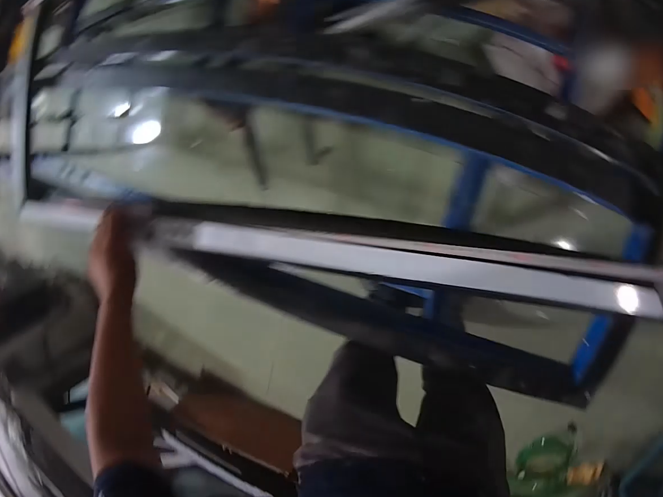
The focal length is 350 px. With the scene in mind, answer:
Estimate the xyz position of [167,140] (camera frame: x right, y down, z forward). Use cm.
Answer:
(-90.0, -58.6, 167.9)

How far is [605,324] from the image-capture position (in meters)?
0.379

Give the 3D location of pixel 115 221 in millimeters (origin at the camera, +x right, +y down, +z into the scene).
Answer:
(-332, -45, 460)

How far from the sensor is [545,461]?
1.220m

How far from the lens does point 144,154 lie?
197.3 cm

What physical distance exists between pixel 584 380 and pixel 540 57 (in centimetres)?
91.7

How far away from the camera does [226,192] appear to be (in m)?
1.290

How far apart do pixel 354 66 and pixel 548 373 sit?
1.665 ft

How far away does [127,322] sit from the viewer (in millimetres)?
430

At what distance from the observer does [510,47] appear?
86.8 centimetres

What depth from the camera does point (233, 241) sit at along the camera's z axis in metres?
0.441

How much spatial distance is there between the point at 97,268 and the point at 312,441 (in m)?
0.477

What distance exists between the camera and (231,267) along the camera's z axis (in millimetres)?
591

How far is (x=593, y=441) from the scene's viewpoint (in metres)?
1.130

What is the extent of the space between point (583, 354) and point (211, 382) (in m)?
1.790

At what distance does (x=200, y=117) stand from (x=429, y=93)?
1224mm

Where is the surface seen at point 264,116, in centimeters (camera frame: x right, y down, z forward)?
(-25.4, -48.8, 121.2)
